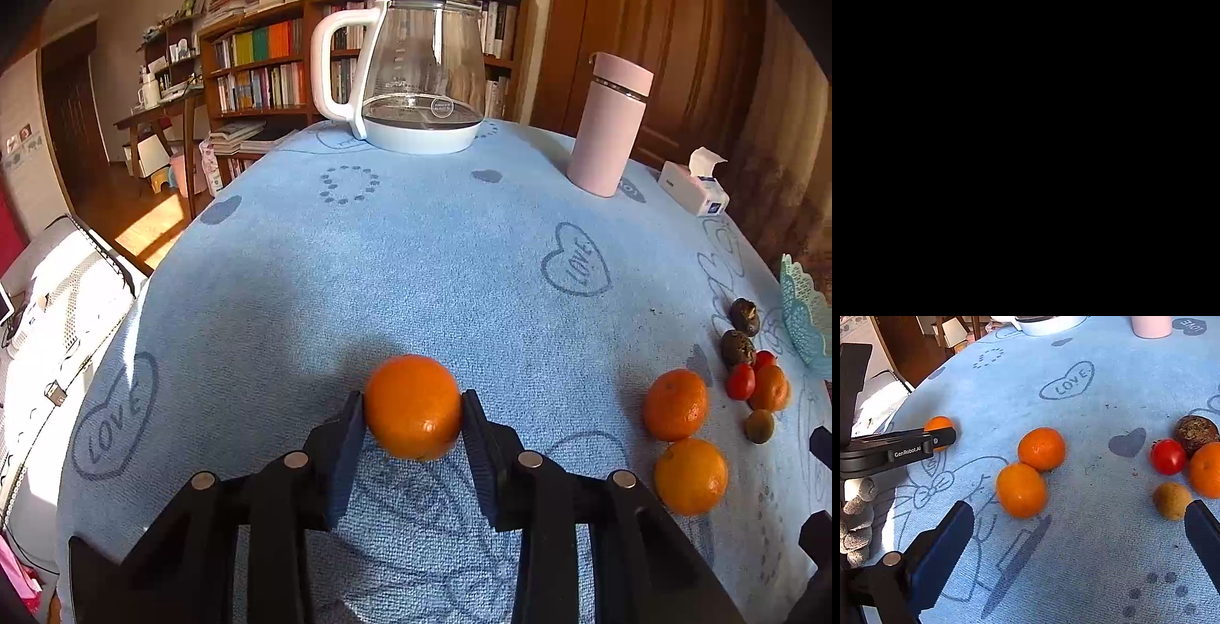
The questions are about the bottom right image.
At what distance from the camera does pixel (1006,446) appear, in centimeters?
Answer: It's 26.3 centimeters away.
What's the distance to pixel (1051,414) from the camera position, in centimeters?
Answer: It's about 27.4 centimeters away.
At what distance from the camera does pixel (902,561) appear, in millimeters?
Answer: Somewhere near 75 millimeters.
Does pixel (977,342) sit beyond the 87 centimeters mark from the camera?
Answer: no
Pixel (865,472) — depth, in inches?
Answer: It's about 6.4 inches away.
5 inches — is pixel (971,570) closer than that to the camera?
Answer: no
